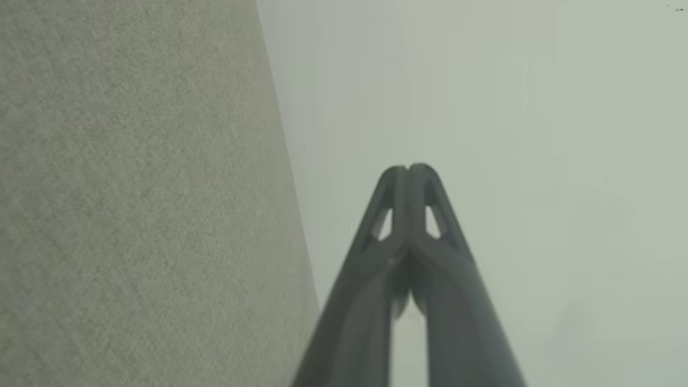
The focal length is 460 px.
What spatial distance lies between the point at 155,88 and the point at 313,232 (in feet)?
2.000

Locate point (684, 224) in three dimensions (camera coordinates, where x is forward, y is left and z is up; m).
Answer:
(0.720, -0.603, -0.061)

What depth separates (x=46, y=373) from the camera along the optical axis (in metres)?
0.193

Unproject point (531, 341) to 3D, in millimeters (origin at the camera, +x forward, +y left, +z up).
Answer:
(964, -405, -326)

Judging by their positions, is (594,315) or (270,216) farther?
(594,315)

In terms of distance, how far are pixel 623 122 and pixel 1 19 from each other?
705 mm

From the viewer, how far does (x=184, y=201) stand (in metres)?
0.275

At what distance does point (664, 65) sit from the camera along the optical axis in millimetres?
555

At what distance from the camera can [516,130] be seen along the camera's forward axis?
2.154 feet

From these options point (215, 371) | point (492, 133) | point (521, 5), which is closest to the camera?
point (215, 371)

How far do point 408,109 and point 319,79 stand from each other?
0.134 m

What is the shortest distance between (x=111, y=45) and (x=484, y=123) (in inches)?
21.47

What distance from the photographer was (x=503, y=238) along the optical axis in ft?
2.621

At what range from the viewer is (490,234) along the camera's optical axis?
0.794 m

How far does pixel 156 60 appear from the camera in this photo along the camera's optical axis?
244 mm

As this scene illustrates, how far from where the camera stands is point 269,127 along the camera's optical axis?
40.0 cm

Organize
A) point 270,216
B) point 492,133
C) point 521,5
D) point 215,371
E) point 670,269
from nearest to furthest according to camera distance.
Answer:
1. point 215,371
2. point 270,216
3. point 521,5
4. point 492,133
5. point 670,269

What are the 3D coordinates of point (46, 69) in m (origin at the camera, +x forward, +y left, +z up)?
(0.182, 0.109, 0.046)

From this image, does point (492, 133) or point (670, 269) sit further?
point (670, 269)

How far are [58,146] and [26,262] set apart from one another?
43 mm

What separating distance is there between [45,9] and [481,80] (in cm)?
53.8

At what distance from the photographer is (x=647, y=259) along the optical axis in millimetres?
784

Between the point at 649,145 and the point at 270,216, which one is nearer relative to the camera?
the point at 270,216
